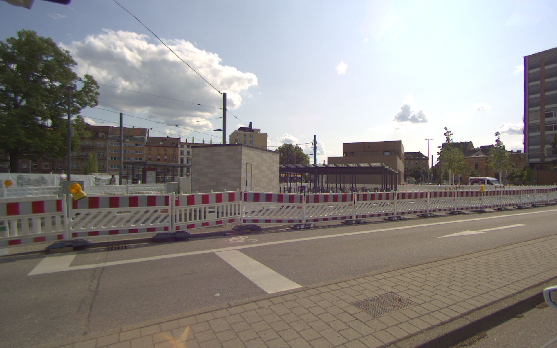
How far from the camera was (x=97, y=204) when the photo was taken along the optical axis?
6.52m

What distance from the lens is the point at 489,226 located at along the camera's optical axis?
8.89 metres

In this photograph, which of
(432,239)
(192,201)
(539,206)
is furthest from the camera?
(539,206)

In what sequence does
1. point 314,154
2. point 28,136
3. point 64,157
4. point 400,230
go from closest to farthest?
point 400,230, point 64,157, point 314,154, point 28,136

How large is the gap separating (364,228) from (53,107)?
46.3 metres

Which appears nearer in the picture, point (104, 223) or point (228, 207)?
point (104, 223)

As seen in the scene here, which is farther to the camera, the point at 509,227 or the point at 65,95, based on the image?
the point at 65,95

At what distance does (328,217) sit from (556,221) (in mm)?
7756

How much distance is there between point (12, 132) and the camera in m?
34.6

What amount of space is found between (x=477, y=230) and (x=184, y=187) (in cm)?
1277

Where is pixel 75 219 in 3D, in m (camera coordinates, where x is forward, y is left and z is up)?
(10.34, 7.44, -1.49)

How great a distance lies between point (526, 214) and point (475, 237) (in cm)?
730

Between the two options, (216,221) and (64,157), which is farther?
(64,157)

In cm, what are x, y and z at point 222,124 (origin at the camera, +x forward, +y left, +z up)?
(1930, 390, 337)

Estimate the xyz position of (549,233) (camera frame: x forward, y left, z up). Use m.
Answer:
(6.88, -6.48, -1.34)

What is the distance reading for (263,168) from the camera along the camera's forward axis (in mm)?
13892

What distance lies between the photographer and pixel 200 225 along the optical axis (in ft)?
25.5

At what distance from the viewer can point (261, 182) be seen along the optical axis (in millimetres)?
13655

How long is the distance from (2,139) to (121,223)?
4561 centimetres

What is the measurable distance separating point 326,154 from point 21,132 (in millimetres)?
38340

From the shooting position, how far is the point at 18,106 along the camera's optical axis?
115 feet

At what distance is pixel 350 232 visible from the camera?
7.99 meters

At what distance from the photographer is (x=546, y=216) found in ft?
36.8
